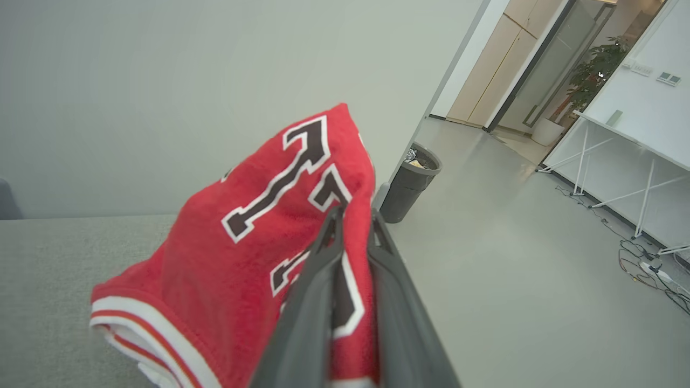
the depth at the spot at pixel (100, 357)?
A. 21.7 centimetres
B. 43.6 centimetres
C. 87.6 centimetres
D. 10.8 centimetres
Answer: A
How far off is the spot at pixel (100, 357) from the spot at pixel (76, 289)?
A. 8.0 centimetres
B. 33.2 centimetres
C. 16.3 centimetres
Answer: A
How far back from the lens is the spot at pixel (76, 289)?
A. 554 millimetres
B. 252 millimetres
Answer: B
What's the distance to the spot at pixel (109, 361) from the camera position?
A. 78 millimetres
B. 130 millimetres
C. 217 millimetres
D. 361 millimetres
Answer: C
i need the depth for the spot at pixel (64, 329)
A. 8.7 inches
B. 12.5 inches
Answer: A
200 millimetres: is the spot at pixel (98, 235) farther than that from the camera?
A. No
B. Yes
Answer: B
